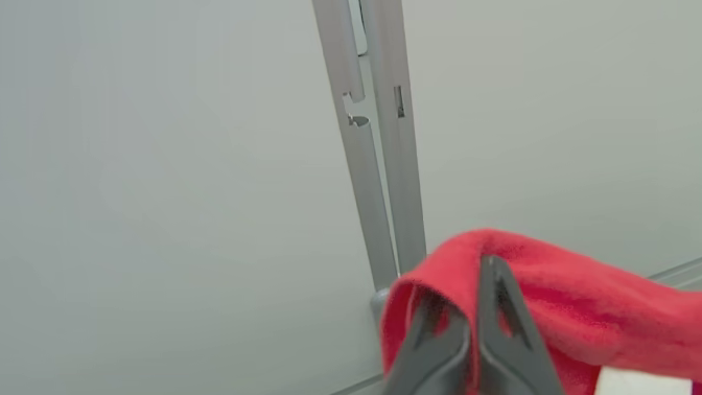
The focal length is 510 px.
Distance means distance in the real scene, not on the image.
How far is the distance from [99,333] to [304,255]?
0.23 metres

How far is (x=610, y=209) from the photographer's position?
683 millimetres

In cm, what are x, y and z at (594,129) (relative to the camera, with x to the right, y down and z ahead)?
(30.9, -9.0, 61.2)

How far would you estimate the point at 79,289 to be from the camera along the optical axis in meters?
0.56

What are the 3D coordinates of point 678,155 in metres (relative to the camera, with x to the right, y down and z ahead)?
(0.470, -0.066, 0.667)

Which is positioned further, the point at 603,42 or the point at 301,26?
the point at 603,42

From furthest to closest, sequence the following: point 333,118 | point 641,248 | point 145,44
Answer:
point 641,248, point 333,118, point 145,44

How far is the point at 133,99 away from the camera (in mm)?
491

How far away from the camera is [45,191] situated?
51.1 centimetres

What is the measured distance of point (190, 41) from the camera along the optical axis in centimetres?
48.0

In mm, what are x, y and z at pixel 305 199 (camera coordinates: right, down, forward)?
(-46, 3, 572)

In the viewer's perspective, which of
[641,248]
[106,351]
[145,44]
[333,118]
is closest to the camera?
[145,44]

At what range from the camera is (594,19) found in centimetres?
54.4

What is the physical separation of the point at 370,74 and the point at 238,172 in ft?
0.54

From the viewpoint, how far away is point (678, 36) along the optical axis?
57.6cm

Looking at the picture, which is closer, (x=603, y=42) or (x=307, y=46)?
(x=307, y=46)

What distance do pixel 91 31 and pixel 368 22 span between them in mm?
227

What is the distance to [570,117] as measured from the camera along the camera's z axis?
597mm

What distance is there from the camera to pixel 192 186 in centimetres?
53.9

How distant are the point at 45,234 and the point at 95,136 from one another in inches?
4.36

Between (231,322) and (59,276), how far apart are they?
17.5 centimetres

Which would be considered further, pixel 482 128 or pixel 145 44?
pixel 482 128

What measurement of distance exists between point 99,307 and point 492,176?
0.46m
